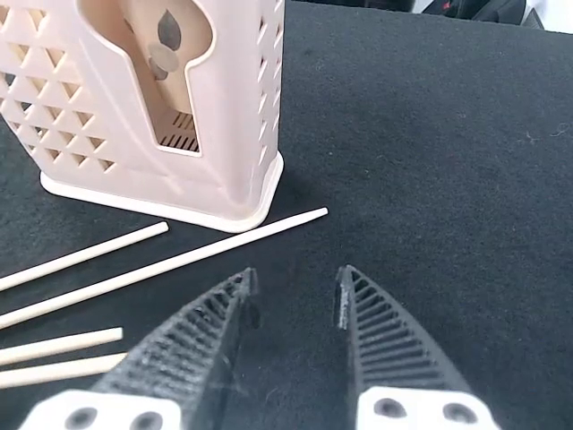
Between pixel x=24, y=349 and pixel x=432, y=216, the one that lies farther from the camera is pixel x=432, y=216.
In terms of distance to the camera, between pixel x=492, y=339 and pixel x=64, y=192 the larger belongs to pixel x=64, y=192.
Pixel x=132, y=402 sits 7.9 cm from the camera.
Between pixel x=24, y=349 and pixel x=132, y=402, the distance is 14.2 cm.
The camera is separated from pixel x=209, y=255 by 21.3 cm.
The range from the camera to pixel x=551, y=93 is 28.6 cm.
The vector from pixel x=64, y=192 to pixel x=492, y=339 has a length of 23.9 cm.
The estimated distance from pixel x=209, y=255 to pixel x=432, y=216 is 12.4 cm.
